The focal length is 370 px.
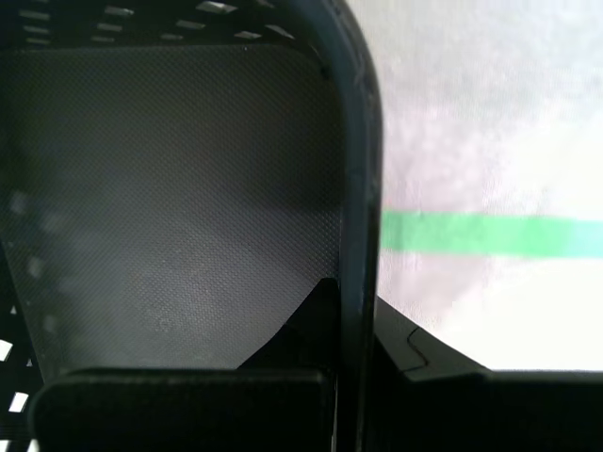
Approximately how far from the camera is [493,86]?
0.475 ft

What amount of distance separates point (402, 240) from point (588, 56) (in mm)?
100

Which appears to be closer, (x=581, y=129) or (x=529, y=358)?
(x=581, y=129)

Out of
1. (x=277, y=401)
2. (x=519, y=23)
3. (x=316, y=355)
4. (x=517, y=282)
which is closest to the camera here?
(x=277, y=401)

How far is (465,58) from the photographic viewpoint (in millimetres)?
143

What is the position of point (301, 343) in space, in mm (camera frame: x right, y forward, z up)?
(-1, 67, -21)

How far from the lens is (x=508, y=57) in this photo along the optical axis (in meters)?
0.14

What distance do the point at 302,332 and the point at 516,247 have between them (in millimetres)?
134

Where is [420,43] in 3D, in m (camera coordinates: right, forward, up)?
(0.044, 0.142, 0.072)

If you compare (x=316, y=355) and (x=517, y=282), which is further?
(x=517, y=282)

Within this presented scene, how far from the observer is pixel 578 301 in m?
0.17

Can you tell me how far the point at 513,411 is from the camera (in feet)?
0.12

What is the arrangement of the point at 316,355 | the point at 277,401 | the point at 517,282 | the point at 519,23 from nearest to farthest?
1. the point at 277,401
2. the point at 316,355
3. the point at 519,23
4. the point at 517,282

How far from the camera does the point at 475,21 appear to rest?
138 millimetres

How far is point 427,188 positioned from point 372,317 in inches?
3.96

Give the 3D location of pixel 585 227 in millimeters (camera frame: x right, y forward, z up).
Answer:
(122, 160, 0)

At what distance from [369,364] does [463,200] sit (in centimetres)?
11.2

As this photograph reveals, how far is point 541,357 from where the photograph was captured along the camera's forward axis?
0.18m

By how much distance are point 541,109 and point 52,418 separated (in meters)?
0.17

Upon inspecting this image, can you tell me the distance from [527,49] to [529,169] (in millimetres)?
47

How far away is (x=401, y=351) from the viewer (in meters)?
0.06

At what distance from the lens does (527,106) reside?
0.15 meters

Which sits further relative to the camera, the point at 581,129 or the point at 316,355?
the point at 581,129
